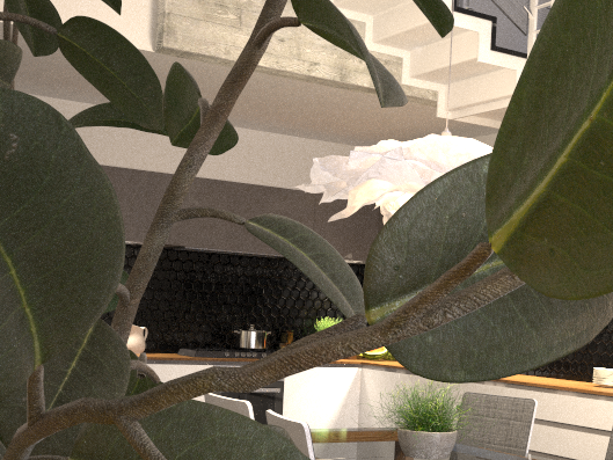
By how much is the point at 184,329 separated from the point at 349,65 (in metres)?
2.71

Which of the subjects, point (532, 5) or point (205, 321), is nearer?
point (532, 5)

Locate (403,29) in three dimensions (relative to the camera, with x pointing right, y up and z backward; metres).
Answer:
(0.60, 1.21, -6.34)

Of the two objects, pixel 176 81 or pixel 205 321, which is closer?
pixel 176 81

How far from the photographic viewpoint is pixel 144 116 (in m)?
1.09

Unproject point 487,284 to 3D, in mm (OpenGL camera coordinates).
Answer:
(78, -23, -439)

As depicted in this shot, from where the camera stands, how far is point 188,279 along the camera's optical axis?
8220 millimetres

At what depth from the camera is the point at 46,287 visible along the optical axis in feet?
1.54

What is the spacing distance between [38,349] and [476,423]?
444 centimetres

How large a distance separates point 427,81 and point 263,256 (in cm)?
233

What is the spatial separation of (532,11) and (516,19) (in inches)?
5.9

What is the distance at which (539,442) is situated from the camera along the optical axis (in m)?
6.24

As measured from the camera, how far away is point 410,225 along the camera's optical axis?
18.8 inches

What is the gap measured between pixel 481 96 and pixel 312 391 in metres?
2.78

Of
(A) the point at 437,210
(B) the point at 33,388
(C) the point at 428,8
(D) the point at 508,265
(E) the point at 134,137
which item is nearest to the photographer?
(D) the point at 508,265

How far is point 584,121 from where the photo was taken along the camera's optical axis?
359mm

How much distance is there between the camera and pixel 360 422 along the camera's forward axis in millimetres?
8156

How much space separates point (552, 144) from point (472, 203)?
11 cm

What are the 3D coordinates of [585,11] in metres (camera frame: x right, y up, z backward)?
(0.10, 0.08, -0.37)

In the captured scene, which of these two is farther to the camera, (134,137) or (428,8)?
(134,137)

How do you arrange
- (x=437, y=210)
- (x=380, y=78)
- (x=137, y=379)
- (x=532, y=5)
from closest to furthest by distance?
(x=437, y=210) → (x=380, y=78) → (x=137, y=379) → (x=532, y=5)

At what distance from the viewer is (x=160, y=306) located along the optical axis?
810cm

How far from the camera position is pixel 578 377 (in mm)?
6818
